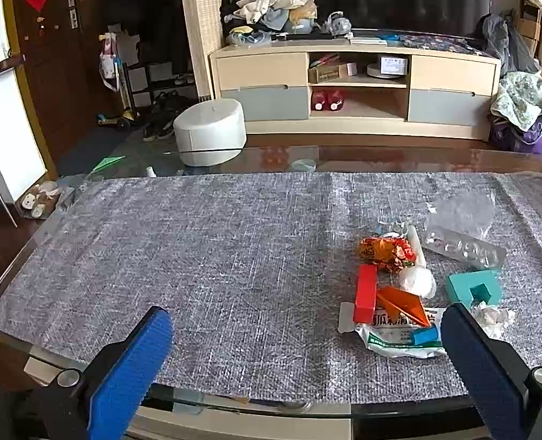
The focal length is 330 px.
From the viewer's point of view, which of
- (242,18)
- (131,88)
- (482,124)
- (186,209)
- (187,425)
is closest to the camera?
(187,425)

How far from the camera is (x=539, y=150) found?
120.5cm

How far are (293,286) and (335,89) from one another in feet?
5.09

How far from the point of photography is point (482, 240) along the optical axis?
34.3 centimetres

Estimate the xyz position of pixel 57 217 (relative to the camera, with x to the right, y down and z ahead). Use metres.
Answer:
(-0.433, -0.004, 0.563)

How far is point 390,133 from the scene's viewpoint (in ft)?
5.22

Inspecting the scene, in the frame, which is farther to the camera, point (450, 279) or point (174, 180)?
point (174, 180)

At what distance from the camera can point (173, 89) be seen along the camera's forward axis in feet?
6.46

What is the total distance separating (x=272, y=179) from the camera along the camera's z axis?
0.57 metres

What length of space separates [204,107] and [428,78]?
1100 millimetres

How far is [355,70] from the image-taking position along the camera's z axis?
158.6 cm

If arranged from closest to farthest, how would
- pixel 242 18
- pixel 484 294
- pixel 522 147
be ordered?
pixel 484 294 → pixel 522 147 → pixel 242 18

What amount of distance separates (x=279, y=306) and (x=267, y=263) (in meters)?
0.07

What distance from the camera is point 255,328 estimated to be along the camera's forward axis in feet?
1.09

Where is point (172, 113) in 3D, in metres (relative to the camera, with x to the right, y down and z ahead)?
(-0.625, -0.655, 1.927)

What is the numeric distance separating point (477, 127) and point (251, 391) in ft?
5.68

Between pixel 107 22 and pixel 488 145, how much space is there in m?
2.53

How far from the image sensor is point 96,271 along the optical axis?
428mm

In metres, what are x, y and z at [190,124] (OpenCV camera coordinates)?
(-0.346, -0.399, 1.335)

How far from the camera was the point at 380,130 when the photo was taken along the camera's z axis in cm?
159.5

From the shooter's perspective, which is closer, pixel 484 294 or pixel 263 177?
pixel 484 294

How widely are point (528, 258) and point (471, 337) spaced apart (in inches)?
15.29

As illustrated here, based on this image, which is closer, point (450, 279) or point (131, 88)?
point (450, 279)
